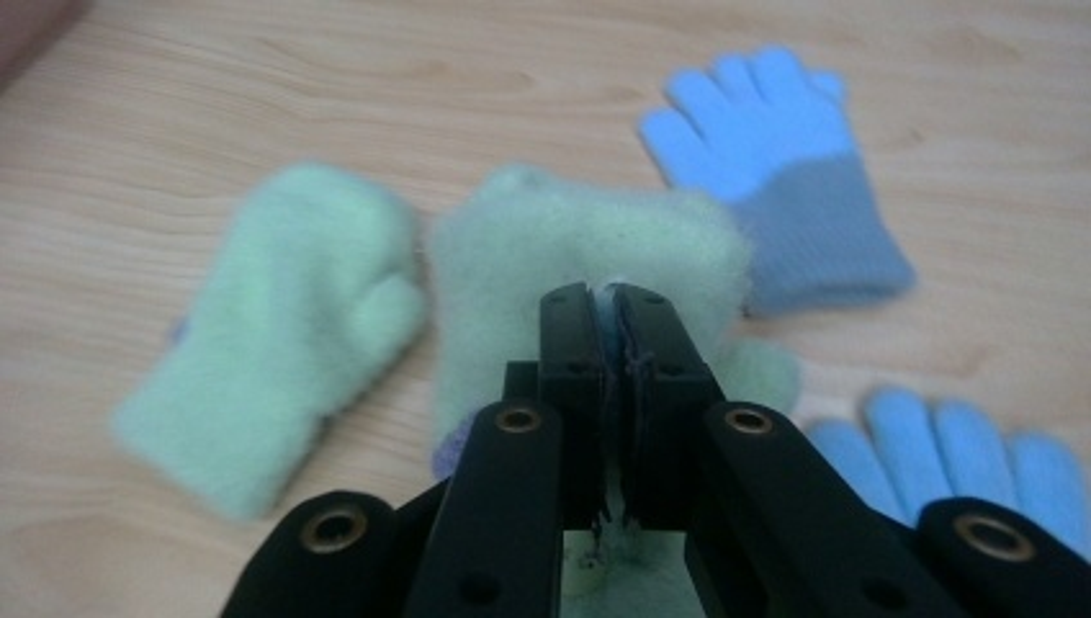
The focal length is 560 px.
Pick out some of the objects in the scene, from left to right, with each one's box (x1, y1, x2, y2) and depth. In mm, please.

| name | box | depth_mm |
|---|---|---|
| blue glove | [638, 46, 916, 317] | 218 |
| blue glove | [808, 389, 1091, 559] | 159 |

